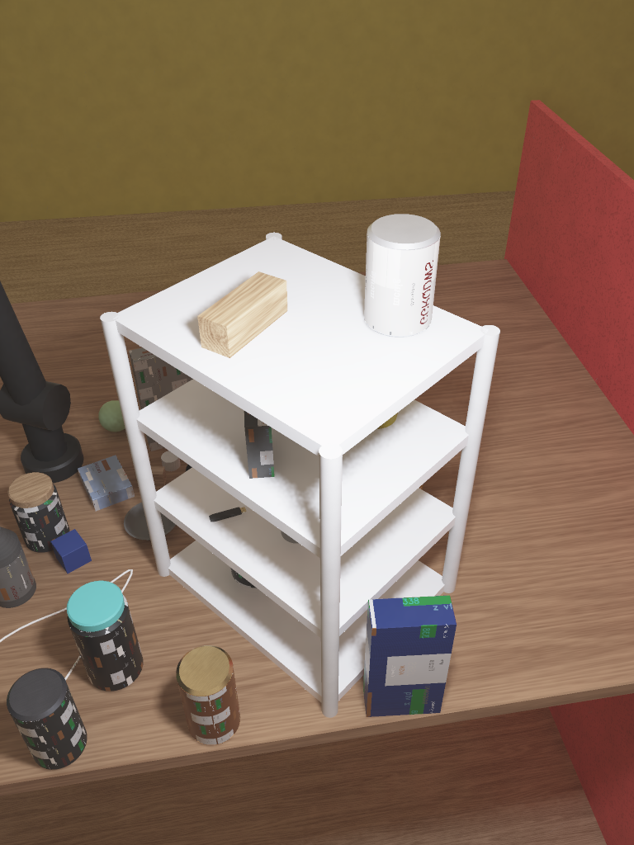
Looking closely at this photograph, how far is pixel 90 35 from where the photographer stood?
3.502 m

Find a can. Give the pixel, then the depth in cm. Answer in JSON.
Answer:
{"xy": [47, 718], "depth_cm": 84.8}

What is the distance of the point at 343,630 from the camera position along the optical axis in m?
0.891

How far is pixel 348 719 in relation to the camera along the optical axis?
0.965m

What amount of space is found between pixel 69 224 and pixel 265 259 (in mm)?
3380

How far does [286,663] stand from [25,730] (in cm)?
32.6

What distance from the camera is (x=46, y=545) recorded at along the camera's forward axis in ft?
3.807

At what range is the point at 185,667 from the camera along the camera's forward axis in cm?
88.5

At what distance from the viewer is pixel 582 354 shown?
1528mm

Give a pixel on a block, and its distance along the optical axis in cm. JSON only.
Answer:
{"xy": [243, 314], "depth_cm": 78.5}

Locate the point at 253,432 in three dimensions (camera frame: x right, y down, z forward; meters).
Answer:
(-0.068, 0.011, 0.817)

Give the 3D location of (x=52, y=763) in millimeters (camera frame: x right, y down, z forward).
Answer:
(-313, 404, 905)

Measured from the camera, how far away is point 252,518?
1.010 m

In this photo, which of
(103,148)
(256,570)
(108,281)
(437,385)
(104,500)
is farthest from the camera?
(103,148)

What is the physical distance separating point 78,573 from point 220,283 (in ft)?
1.696

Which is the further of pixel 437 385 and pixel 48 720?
pixel 437 385

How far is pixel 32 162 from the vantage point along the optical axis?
3839 mm

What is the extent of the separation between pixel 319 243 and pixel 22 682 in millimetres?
3183

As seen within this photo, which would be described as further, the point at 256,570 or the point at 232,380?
the point at 256,570
